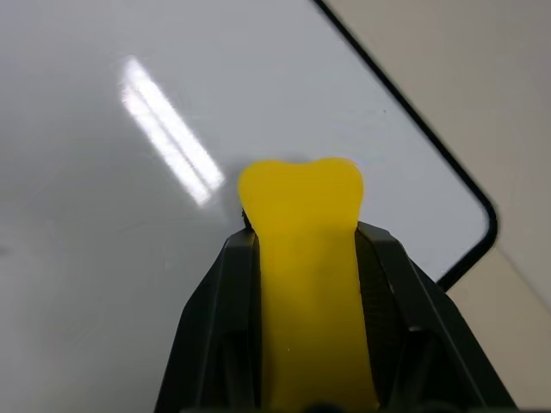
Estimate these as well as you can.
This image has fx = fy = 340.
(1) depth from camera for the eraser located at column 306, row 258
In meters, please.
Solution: roughly 0.090m
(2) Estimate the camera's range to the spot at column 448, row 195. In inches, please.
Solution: roughly 4.7in
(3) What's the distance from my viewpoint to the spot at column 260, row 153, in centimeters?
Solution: roughly 11.6cm
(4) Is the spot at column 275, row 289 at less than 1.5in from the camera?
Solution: no
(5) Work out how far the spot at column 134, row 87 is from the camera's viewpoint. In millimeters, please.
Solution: roughly 113mm
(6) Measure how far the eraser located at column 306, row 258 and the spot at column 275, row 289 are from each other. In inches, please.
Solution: roughly 0.5in
